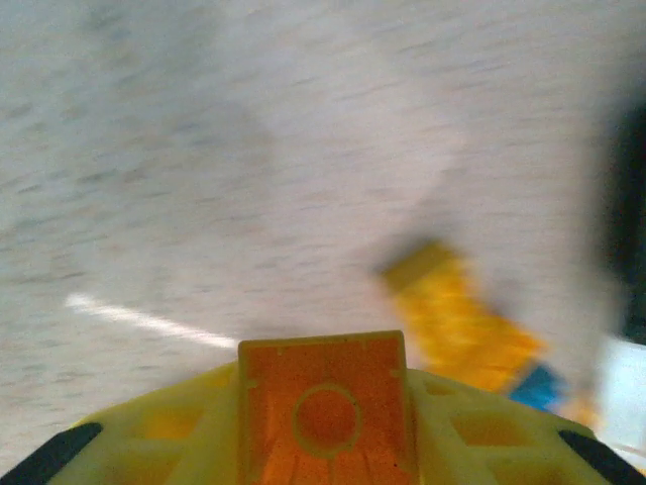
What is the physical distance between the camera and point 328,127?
131 millimetres

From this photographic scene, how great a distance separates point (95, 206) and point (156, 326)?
49mm

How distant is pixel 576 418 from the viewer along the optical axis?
30.4cm

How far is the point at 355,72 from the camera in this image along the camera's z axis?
12.6 centimetres

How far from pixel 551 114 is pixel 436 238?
6.9 cm

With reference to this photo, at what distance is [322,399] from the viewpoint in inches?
2.88

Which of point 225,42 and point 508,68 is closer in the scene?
point 225,42

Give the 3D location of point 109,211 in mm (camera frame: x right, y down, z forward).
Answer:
(-65, -9, 119)

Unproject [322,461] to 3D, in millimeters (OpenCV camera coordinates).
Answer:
(0, 40, 72)

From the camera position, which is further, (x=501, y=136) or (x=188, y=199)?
(x=501, y=136)

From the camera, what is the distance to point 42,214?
0.113 metres

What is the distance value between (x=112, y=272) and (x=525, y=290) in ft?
0.644

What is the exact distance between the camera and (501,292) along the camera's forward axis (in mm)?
203

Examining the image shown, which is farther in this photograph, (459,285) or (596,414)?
(596,414)

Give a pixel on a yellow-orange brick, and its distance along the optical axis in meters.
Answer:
(323, 418), 0.073 meters

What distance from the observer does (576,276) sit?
0.726 feet

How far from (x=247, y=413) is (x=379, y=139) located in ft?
0.331

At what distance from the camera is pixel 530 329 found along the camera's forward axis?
229 millimetres
